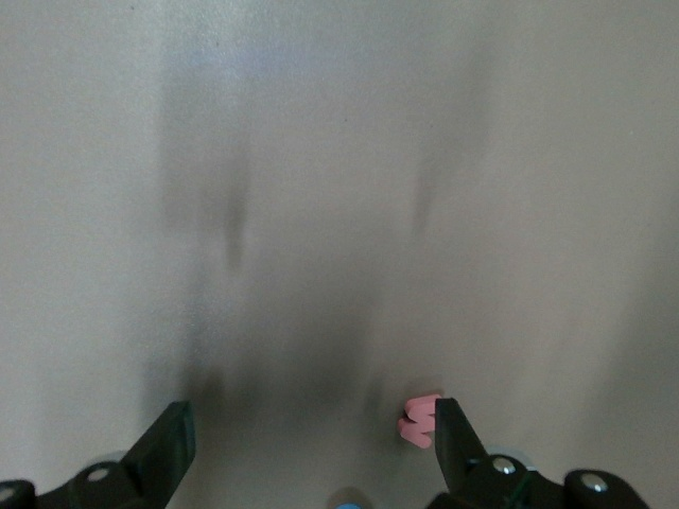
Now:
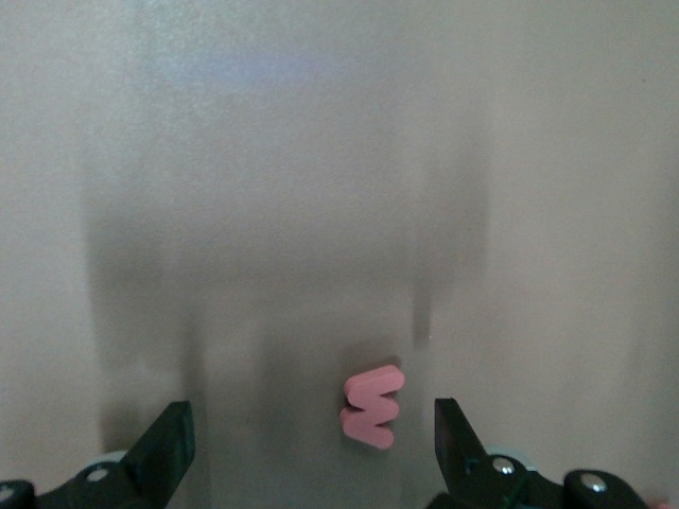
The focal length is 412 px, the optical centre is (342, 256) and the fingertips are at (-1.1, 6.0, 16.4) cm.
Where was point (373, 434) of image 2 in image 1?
[419, 439]
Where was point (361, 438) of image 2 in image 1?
[411, 440]
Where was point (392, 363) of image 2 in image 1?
[438, 392]
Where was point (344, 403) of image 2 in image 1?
[403, 416]
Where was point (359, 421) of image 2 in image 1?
[411, 429]
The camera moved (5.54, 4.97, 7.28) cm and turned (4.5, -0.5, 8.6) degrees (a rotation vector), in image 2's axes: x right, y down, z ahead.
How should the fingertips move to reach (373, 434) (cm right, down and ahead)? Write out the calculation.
Same point in image 1: (419, 439)
Lens distortion: small
Without the rotation = (419, 439) rotated by (-4.5, 0.5, -8.6) degrees = (456, 465)
Shift in x = 456 - 373 = 83 px
Pixels from centre = 456 - 342 = 114 px
Depth = (focal length · move right - pixels from centre · move ahead) / shift = (412 · 5.54 - 114 · 7.28) / 83 = (2282.48 - 829.92) / 83 = 1452.56 / 83 = 17.5 cm
Right of the camera = (x - centre x) · depth / focal length = (373 - 342) · 17.5 / 412 = 1.3 cm
Down from the camera = (y - centre y) · depth / focal length = (434 - 256) · 17.5 / 412 = 7.6 cm
Offset = (right, down, depth) - fingertips = (1.3, 7.6, 17.5) - (-1.1, 6.0, 16.4) = (2.4, 1.6, 1.1) cm
Between the fingers? maybe
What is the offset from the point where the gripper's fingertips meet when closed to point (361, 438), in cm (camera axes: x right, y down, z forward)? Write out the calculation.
Same point in image 1: (411, 440)
Lens distortion: small
Without the rotation = (411, 440) rotated by (-4.5, 0.5, -8.6) degrees = (448, 467)
Shift in x = 448 - 361 = 87 px
Pixels from centre = 448 - 342 = 106 px
Depth = (focal length · move right - pixels from centre · move ahead) / shift = (412 · 5.54 - 106 · 7.28) / 87 = (2282.48 - 771.68) / 87 = 1510.8 / 87 = 17.4 cm
Right of the camera = (x - centre x) · depth / focal length = (361 - 342) · 17.4 / 412 = 0.8 cm
Down from the camera = (y - centre y) · depth / focal length = (438 - 256) · 17.4 / 412 = 7.7 cm
Offset = (right, down, depth) - fingertips = (0.8, 7.7, 17.4) - (-1.1, 6.0, 16.4) = (1.9, 1.7, 1.0) cm
Between the fingers? no
